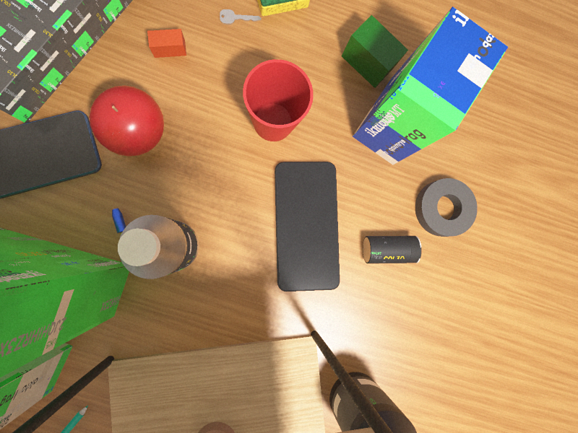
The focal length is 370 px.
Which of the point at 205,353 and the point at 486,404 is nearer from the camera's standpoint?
the point at 205,353

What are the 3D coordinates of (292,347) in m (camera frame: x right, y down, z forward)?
(0.005, 0.153, 0.438)

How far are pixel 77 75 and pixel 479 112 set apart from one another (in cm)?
50.3

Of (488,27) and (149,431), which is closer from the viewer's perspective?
(149,431)

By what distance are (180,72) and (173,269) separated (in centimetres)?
25.3

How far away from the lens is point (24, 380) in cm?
33.7

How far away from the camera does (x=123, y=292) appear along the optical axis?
0.43m

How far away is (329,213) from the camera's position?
45.4 cm

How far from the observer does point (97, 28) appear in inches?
17.10

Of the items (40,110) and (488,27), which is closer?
(40,110)

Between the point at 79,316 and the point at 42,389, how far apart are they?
130 mm

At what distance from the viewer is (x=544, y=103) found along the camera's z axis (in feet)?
1.65

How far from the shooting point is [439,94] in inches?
12.94

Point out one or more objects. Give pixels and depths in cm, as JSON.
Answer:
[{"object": "phone", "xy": [306, 226], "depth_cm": 45.0}, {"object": "cup", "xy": [277, 98], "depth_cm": 44.8}, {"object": "block", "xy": [373, 51], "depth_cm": 43.1}, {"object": "battery", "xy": [391, 249], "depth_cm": 43.3}]

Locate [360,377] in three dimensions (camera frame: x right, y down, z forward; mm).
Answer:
(83, 186, 434)

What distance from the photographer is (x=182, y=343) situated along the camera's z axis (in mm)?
434

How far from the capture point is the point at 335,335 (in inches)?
17.81

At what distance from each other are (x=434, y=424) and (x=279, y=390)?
19.8 centimetres
